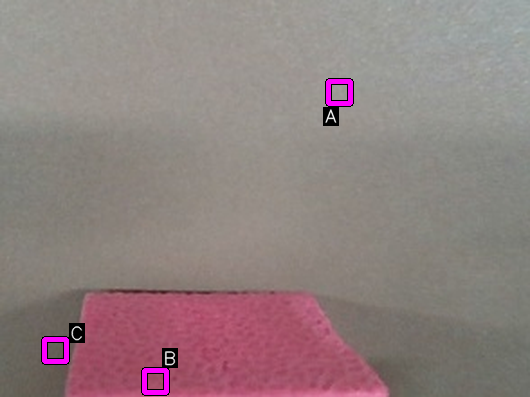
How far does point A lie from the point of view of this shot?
18.0 cm
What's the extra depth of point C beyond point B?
5.8 cm
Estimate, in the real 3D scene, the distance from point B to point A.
8.8 cm
